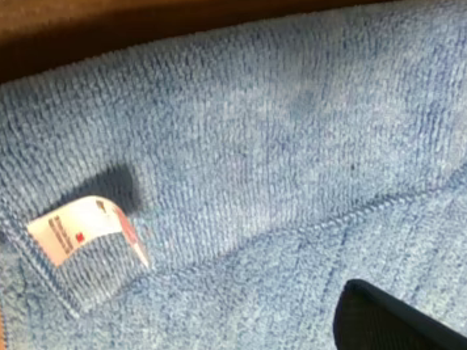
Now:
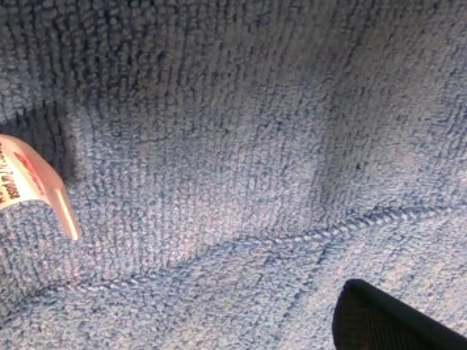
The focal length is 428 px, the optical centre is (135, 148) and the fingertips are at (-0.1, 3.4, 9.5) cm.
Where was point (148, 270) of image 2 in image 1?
[205, 259]
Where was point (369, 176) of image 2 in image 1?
[364, 172]
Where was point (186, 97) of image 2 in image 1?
[212, 137]
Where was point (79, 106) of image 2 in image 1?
[144, 155]
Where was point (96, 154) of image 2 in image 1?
[158, 181]
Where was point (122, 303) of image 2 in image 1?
[191, 288]
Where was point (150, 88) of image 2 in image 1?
[187, 136]
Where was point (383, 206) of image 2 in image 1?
[382, 194]
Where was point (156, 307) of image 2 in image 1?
[217, 290]
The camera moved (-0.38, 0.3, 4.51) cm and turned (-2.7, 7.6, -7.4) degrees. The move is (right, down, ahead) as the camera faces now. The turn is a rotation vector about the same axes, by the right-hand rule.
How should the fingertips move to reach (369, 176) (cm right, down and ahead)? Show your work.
In image 1: (364, 172)
Lens distortion: small
With the camera's turn undone = (364, 172) rotated by (2.7, -7.6, 7.4) degrees = (292, 175)
Disparity in x = 292 - 369 = -77 px
Pixels from centre = 292 - 135 = 157 px
Depth = (focal length * move right - pixels from centre * move ahead) / disparity = (428 * (-0.38) - 157 * 4.51) / (-77) = (-162.64 - 708.07) / (-77) = -870.71 / (-77) = 11.3 cm
Right of the camera = (x - centre x) * depth / focal length = (369 - 135) * 11.3 / 428 = 6.2 cm
Down from the camera = (y - centre y) * depth / focal length = (176 - 148) * 11.3 / 428 = 0.7 cm
Offset = (right, down, depth) - fingertips = (6.2, 0.7, 11.3) - (-0.1, 3.4, 9.5) = (6.3, -2.7, 1.8) cm
Between the fingers? no
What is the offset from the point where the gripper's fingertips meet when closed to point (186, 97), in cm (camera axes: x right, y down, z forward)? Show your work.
In image 1: (212, 137)
Lens distortion: small
With the camera's turn undone = (212, 137) rotated by (2.7, -7.6, 7.4) degrees = (157, 123)
Disparity in x = 157 - 186 = -29 px
Pixels from centre = 157 - 135 = 22 px
Depth = (focal length * move right - pixels from centre * move ahead) / disparity = (428 * (-0.38) - 22 * 4.51) / (-29) = (-162.64 - 99.22) / (-29) = -261.86 / (-29) = 9.0 cm
Right of the camera = (x - centre x) * depth / focal length = (186 - 135) * 9.0 / 428 = 1.1 cm
Down from the camera = (y - centre y) * depth / focal length = (97 - 148) * 9.0 / 428 = -1.1 cm
Offset = (right, down, depth) - fingertips = (1.1, -1.1, 9.0) - (-0.1, 3.4, 9.5) = (1.2, -4.5, -0.5) cm
Between the fingers? no
